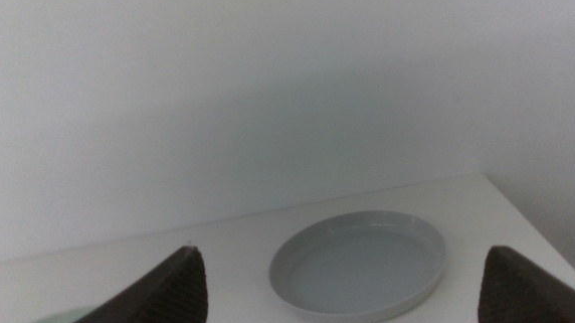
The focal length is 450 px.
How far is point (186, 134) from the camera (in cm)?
63.3
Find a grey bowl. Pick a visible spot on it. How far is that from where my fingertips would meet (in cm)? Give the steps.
Where the fingertips would meet: pixel (345, 280), depth ~ 11.9 cm
Grey bowl: pixel (359, 266), depth ~ 48.7 cm
Ahead = object depth - fingertip depth = 48.7 - 11.9 = 36.8 cm
Right of the fingertips ~ 3.6 cm
Down from the fingertips ~ 8.3 cm
Straight-line distance = sqrt(ahead**2 + right**2 + down**2) = sqrt(36.8**2 + 3.6**2 + 8.3**2) = 37.9 cm
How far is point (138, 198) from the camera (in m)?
0.663
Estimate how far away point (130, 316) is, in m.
0.082
